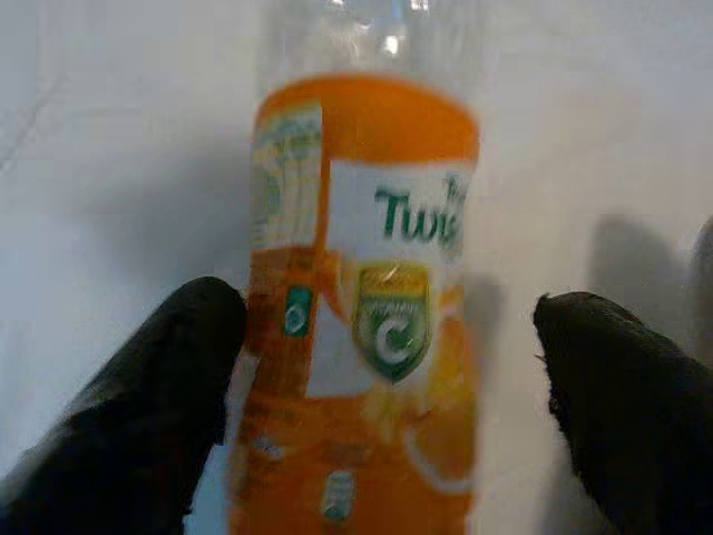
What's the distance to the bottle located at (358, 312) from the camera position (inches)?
3.5 in
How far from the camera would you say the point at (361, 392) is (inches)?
3.4 in
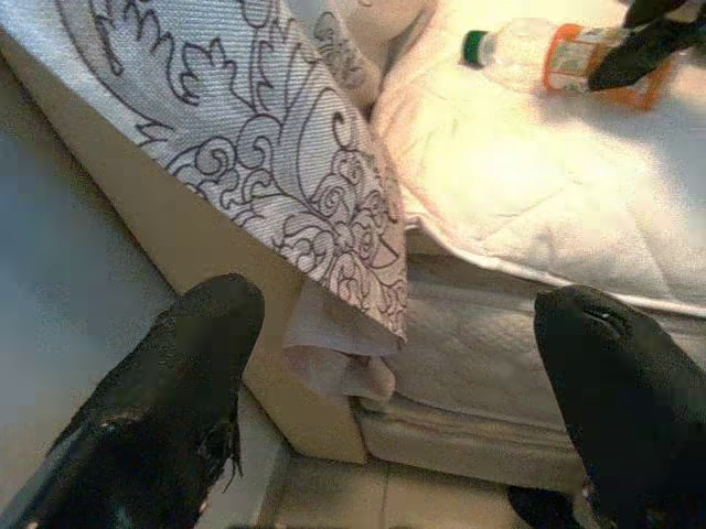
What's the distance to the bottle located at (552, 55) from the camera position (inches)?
14.7 in
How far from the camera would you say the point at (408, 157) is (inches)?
14.7 in
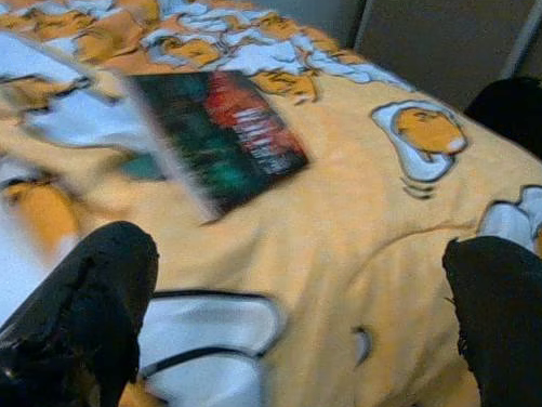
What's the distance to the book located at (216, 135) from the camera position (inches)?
15.5 in
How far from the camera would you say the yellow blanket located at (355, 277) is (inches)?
15.4 in
